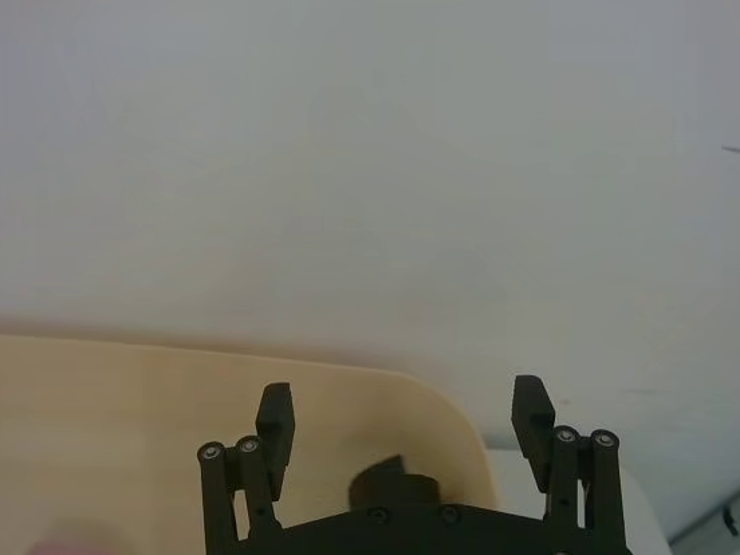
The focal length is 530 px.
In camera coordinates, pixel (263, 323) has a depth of 28.3 cm.
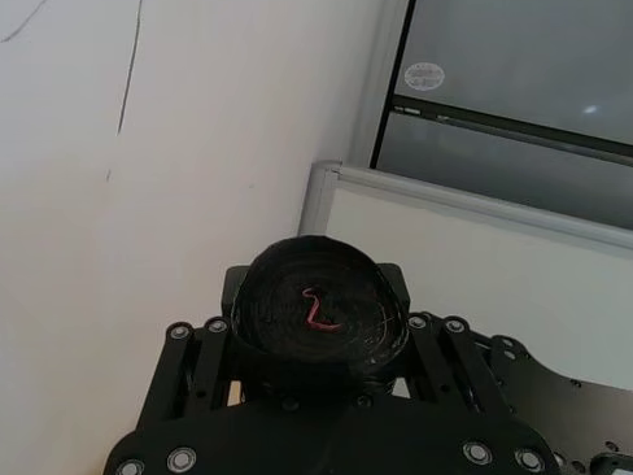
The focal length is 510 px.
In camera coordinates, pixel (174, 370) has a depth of 14.0 cm.
